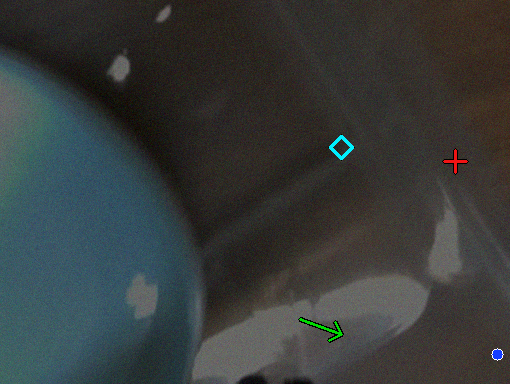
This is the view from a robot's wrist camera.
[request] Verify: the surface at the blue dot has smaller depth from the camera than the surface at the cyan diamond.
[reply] no
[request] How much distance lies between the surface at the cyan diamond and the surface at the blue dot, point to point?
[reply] 120 mm
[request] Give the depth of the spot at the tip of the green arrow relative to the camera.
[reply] 265 mm
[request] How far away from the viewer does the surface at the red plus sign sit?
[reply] 238 mm
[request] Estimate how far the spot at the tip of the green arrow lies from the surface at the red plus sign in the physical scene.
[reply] 87 mm
